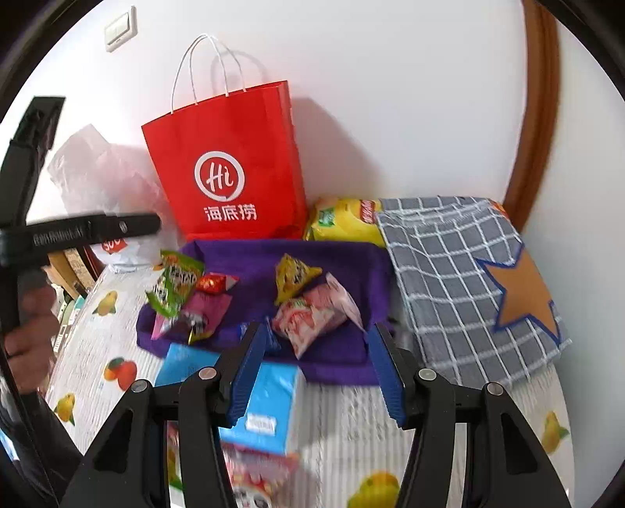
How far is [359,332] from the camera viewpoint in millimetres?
282

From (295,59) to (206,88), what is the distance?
15.9cm

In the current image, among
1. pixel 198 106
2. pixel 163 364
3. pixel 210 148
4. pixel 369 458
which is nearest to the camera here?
pixel 369 458

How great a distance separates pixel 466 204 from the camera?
371 mm

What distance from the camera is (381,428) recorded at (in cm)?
20.4

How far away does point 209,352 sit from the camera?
222 mm

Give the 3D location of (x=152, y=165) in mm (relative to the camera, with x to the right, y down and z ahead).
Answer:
(-349, -212, 390)

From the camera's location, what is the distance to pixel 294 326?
0.276 meters

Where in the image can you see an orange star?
[525, 290]

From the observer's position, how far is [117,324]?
12.27 inches

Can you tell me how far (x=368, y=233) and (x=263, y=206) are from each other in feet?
0.567

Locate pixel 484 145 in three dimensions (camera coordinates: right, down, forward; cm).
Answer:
(32.8, -23.6, 34.5)

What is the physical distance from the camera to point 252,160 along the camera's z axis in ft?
0.966

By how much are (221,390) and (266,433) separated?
138mm

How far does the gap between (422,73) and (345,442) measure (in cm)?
52.1

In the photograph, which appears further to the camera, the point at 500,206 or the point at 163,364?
the point at 500,206

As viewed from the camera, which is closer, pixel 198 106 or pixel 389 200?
pixel 198 106

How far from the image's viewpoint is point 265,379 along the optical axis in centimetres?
19.8
